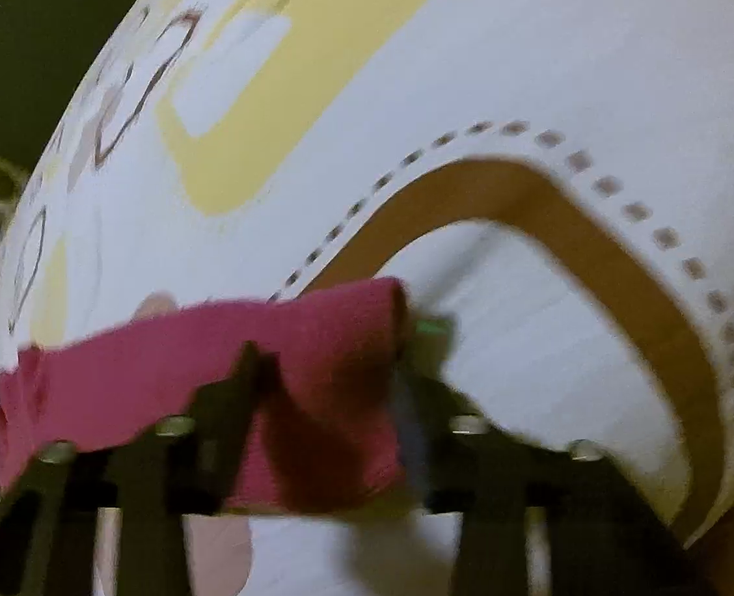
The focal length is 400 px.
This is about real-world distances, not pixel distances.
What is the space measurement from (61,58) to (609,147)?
3055 millimetres

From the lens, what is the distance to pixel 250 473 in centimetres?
11.9

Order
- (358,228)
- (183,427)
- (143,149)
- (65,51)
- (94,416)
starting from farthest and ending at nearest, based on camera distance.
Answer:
(65,51)
(143,149)
(94,416)
(358,228)
(183,427)

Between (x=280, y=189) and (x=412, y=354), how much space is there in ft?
0.30

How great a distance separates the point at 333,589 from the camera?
105mm

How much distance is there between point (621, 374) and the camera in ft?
0.27

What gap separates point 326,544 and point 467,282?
9.3 centimetres

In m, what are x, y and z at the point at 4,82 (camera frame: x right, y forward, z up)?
(-2.450, 1.557, 1.392)

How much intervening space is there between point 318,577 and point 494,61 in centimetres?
18.7

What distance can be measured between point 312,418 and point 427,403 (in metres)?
0.04

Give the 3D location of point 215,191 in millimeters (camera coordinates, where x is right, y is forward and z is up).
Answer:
(-76, 187, 53)

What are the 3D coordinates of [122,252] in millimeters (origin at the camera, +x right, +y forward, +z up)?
(-170, 239, 28)

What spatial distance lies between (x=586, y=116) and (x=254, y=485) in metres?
0.16

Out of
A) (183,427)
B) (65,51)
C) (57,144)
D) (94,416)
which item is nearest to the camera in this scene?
(183,427)

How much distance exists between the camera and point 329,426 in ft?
0.38

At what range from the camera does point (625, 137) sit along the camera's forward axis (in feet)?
0.30

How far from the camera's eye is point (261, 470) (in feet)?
0.39

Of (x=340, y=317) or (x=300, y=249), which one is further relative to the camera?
(x=300, y=249)

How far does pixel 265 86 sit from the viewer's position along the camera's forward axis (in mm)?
189

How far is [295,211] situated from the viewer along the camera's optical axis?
0.15 meters

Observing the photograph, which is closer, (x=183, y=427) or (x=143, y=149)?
(x=183, y=427)

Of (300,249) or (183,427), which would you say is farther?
(300,249)

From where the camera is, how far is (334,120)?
0.15 metres
